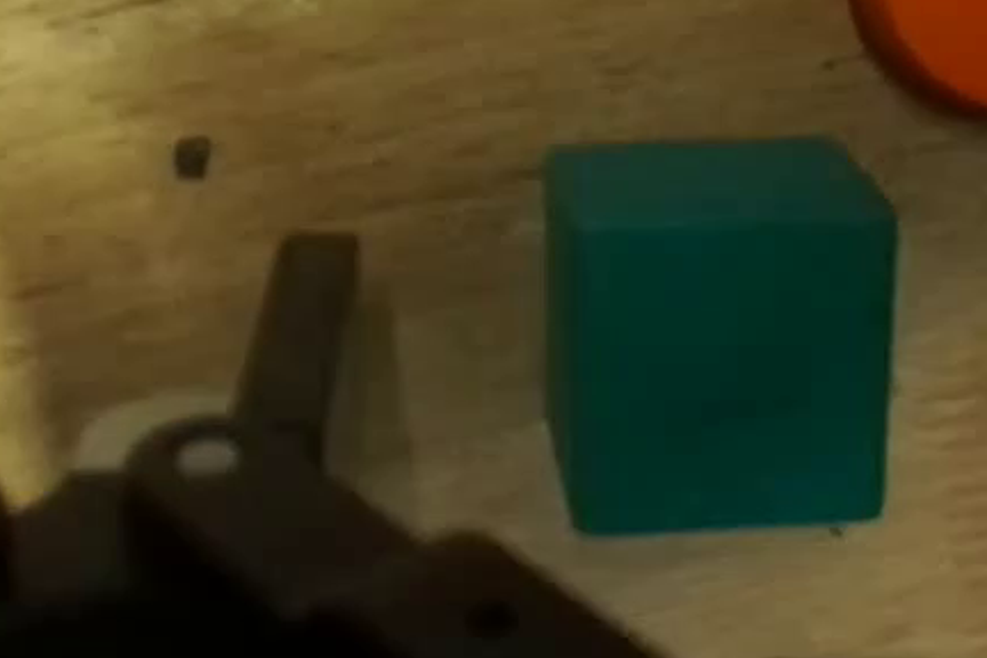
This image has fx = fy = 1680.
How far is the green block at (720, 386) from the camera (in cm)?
16.8
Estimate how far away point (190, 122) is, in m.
0.18
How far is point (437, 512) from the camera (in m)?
0.19
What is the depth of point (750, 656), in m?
0.20
